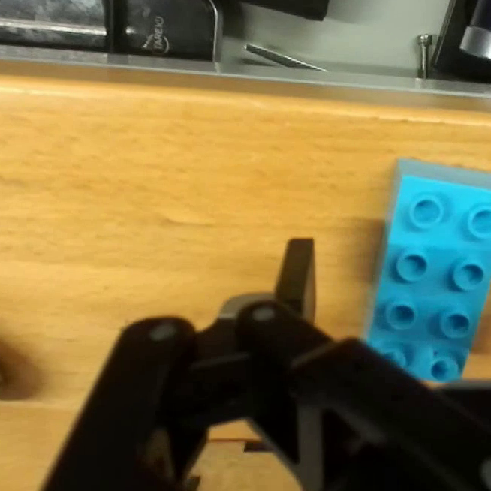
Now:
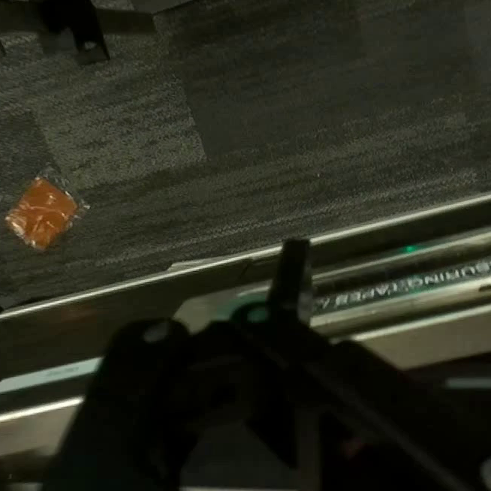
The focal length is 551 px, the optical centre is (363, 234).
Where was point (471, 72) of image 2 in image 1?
out of view
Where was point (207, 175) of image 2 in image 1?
out of view
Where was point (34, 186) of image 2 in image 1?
out of view
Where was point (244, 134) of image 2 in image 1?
out of view
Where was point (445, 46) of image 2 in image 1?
out of view
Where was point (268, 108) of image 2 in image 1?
out of view
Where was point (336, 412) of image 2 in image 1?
on the gripper
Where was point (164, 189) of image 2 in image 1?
out of view
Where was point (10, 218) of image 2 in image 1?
out of view
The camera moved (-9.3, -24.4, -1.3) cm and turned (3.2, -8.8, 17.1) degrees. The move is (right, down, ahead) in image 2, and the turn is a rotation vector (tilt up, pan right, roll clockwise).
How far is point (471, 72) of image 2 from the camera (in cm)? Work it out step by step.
In image 1: out of view, so can't triangulate
Depth by eye ≈ 100.7 cm
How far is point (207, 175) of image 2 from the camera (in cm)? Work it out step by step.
In image 1: out of view, so can't triangulate
Depth by eye ≈ 109.6 cm
